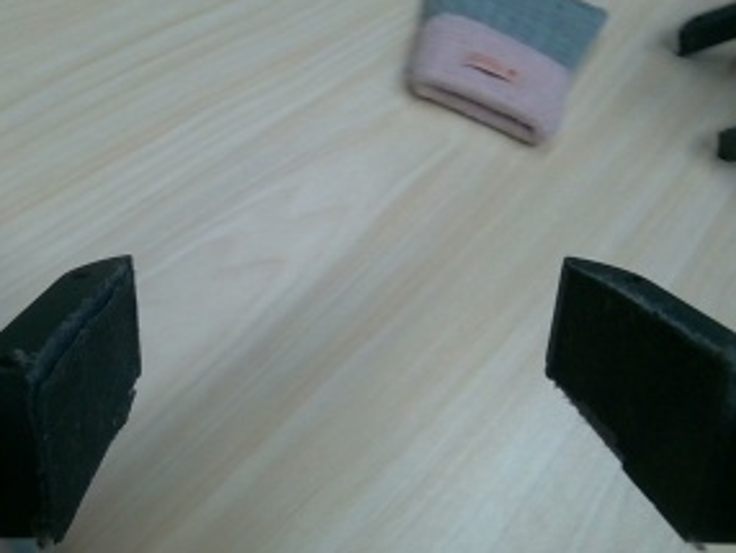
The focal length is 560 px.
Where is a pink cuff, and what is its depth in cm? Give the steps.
Location: (479, 73)
Opposite edges: (417, 45), (561, 108)
Size in the image = √((561 - 417)² + (108 - 45)²) = 157 px
Physical size ≈ 8.2 cm
Distance = focal length × physical size / size in the image = 560 × 8.2 / 157 = 29.2 cm
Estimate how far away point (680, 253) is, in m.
0.275
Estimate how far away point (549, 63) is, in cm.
29.9
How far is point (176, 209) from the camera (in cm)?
23.7
